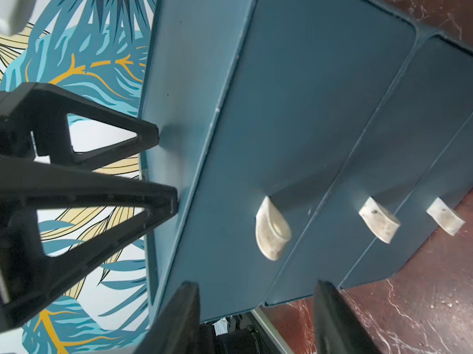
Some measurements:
How far should you strafe to line up with the top handle at 273,230?

The lateral move that lines the hand up with the top handle at 273,230 is 0.3 inches to the right.

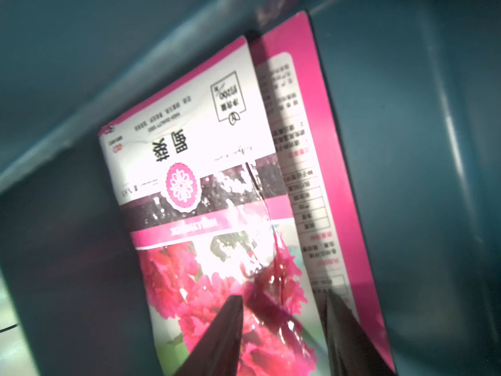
How far should you strafe to line up with the top seed bag at 195,182?

The lateral move that lines the hand up with the top seed bag at 195,182 is 1.7 inches to the left.

